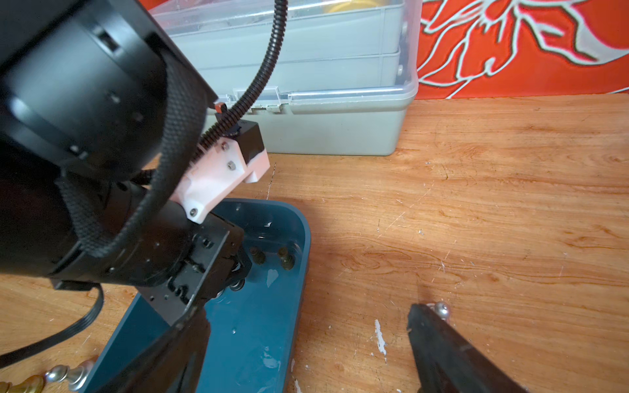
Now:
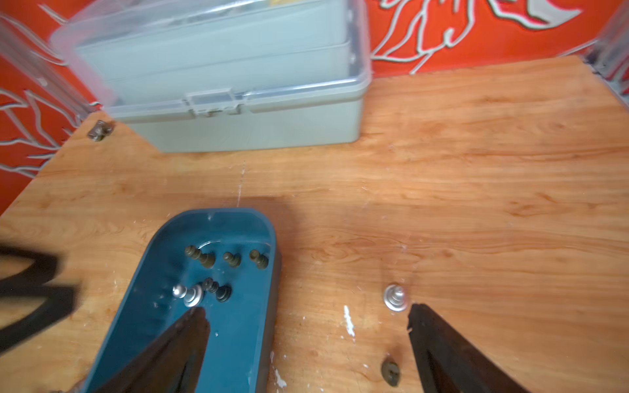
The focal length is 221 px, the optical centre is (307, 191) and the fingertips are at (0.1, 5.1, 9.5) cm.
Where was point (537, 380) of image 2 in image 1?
out of view
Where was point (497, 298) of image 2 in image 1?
[554, 334]
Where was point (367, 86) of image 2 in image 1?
[412, 97]
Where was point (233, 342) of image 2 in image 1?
[252, 341]
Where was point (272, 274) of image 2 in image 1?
[305, 270]
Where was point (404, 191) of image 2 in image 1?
[443, 208]
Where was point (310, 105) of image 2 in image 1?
[352, 111]
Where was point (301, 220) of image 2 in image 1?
[331, 225]
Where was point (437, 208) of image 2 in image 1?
[480, 229]
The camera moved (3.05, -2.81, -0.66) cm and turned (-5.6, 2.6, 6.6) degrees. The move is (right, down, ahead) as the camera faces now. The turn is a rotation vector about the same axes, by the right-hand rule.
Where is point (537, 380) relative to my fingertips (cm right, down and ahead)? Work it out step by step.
Match in image 1: out of view, so can't triangulate
Depth by eye ≈ 19.2 cm
Right of the camera ≈ 20.0 cm
Down from the camera ≈ 15.4 cm
From the fingertips = (right, down, depth) - fingertips = (20.0, 15.4, 19.2) - (0.1, 5.1, 9.5) = (19.9, 10.3, 9.7) cm
Between the fingers? no
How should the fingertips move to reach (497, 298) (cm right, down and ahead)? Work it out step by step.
Match in image 1: (554, 334)
Lens distortion: small
Corrected for the turn = (554, 334) rotated by (5.6, -2.6, -6.6) degrees = (534, 274)
Disparity in x = 534 - 497 = 37 px
Pixels from centre = 534 - 307 = 227 px
Depth = (focal length × move right - pixels from centre × move ahead) / disparity = (221 × 3.05 - 227 × (-0.66)) / 37 = (674.05 - (-149.82)) / 37 = 823.87 / 37 = 22.3 cm
Right of the camera ≈ 19.3 cm
Down from the camera ≈ 10.1 cm
From the fingertips = (right, down, depth) - fingertips = (19.3, 10.1, 22.3) - (0.1, 5.1, 9.5) = (19.2, 5.0, 12.8) cm
Between the fingers? no
